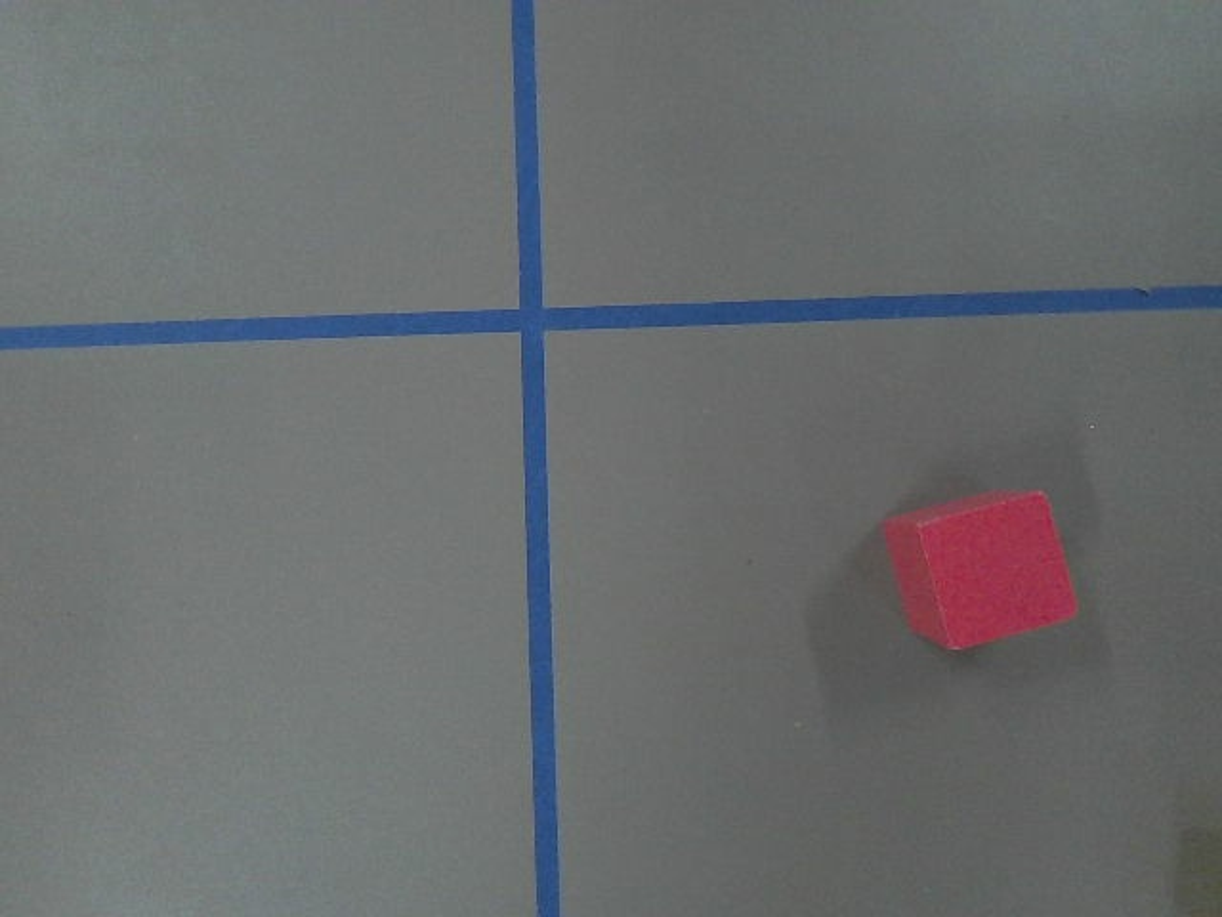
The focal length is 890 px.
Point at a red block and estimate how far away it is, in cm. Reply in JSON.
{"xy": [978, 570], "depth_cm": 33.4}
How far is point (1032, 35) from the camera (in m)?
0.39
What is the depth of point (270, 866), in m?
0.39
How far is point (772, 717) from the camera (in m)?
0.38
